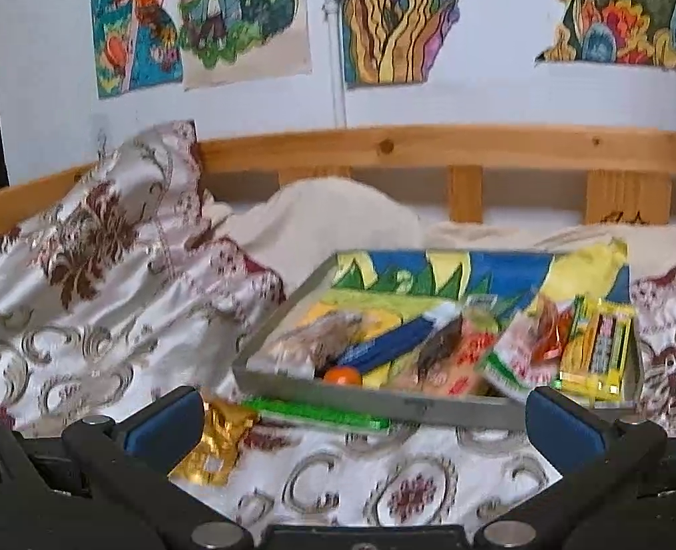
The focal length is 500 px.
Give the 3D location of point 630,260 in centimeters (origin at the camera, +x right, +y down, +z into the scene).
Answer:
(32.1, -1.5, 48.4)

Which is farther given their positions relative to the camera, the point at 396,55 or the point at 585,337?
the point at 396,55

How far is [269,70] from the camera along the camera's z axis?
76.1 centimetres

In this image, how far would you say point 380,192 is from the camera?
70.5 centimetres

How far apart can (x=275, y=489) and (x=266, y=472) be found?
0.83 inches

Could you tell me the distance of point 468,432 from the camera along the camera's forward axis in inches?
14.50

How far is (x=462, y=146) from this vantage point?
62.8cm

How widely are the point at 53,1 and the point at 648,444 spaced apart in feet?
4.179

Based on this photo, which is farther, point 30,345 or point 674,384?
point 30,345

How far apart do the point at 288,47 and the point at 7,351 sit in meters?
0.595

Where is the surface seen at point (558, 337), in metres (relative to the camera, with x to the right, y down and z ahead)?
(0.181, 0.052, 0.382)

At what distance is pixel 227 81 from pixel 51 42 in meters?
0.541

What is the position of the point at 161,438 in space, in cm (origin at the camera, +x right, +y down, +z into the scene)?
(-4.0, 3.7, 10.4)

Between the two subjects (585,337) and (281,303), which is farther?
(281,303)

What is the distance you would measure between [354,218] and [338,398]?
30.0 centimetres

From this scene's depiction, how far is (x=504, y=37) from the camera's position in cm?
61.2

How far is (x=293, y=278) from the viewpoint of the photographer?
0.613 metres

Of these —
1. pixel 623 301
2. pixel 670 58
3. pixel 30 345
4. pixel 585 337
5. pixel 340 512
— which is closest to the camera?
pixel 340 512

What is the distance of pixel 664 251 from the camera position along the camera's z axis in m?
0.474

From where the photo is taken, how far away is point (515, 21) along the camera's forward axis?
1.956 ft

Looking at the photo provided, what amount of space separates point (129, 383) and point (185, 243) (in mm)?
247

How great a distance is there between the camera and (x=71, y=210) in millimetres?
563

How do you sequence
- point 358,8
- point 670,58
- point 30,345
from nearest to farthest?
point 30,345, point 670,58, point 358,8
